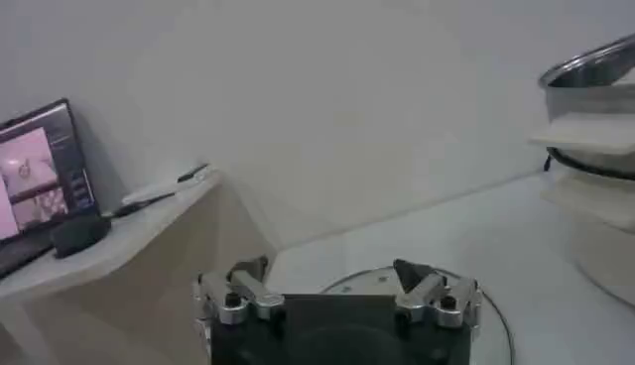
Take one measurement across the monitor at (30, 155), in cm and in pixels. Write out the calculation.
Actual size: about 23.0 cm
Edge pixels: (20, 117), (49, 224)
Size in pixels = sqrt((49 - 20)^2 + (224 - 117)^2) = 111 px
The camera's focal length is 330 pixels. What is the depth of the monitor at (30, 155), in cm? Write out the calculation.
Depth = focal length * actual size / size in pixels = 330 * 23.0 / 111 = 68.4 cm
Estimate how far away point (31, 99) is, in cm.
67.2
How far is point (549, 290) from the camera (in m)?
0.37
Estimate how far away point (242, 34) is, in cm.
59.5
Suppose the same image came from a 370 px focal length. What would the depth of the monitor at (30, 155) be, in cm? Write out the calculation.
Depth = focal length * actual size / size in pixels = 370 * 23.0 / 111 = 76.7 cm
